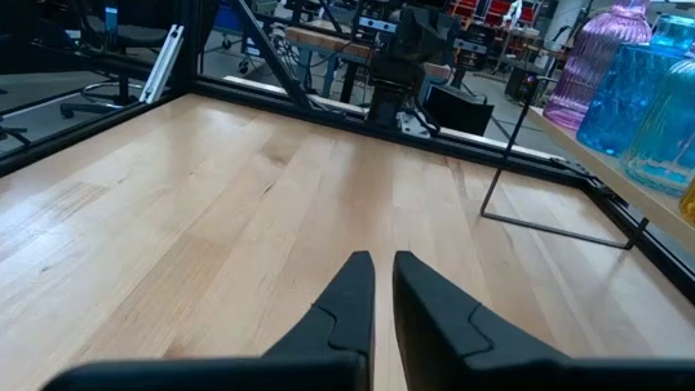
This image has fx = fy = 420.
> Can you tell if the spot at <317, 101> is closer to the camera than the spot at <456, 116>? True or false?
True
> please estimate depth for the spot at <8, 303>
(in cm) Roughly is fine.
26 cm
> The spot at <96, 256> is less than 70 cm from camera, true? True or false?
True
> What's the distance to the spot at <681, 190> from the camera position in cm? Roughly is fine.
27 cm
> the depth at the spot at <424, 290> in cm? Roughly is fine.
8 cm
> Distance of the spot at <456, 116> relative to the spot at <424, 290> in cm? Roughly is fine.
310 cm
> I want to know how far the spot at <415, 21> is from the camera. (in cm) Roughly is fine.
52 cm
